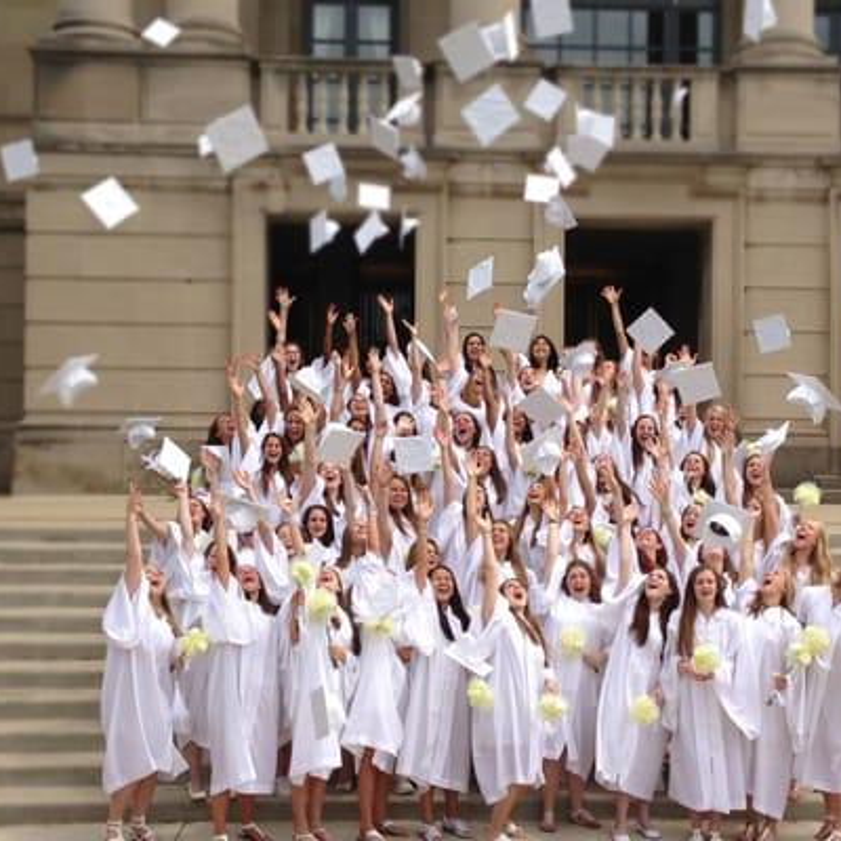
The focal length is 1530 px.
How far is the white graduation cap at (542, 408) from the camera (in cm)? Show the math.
Edge pixels: (521, 400), (563, 422)
Actual size: about 35.7 cm
Size in pixels = sqrt((563 - 521)^2 + (422 - 400)^2) = 47 px
Distance = focal length * actual size / size in pixels = 1530 * 35.7 / 47 = 1162.1 cm
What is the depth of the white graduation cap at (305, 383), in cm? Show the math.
Edge pixels: (313, 367), (313, 401)
Actual size: about 27.3 cm
Size in pixels = 401 - 367 = 34 px
Distance = focal length * actual size / size in pixels = 1530 * 27.3 / 34 = 1228.5 cm
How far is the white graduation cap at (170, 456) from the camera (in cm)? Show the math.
Edge pixels: (155, 449), (187, 479)
Actual size: about 26.8 cm
Size in pixels = sqrt((187 - 155)^2 + (479 - 449)^2) = 44 px
Distance = focal length * actual size / size in pixels = 1530 * 26.8 / 44 = 931.9 cm
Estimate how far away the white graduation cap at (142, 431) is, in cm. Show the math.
Edge pixels: (120, 431), (157, 431)
Actual size: about 26.1 cm
Size in pixels = 157 - 120 = 37 px
Distance = focal length * actual size / size in pixels = 1530 * 26.1 / 37 = 1079.3 cm
